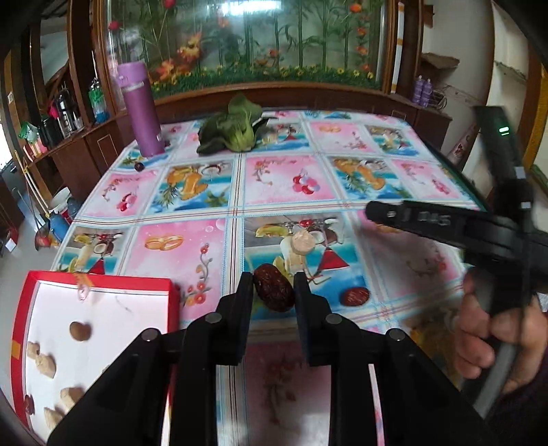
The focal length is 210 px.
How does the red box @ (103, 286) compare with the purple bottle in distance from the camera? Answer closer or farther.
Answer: closer
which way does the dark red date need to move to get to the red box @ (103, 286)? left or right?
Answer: left
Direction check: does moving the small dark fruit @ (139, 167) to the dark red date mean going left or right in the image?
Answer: right
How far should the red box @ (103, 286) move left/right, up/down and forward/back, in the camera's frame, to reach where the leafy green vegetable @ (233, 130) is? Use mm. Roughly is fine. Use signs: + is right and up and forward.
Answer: +117, +227, +162
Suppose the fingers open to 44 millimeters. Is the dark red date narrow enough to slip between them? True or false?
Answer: true
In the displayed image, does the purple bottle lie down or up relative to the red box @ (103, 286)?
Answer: up
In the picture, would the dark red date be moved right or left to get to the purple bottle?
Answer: left
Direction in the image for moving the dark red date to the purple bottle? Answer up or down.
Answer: up
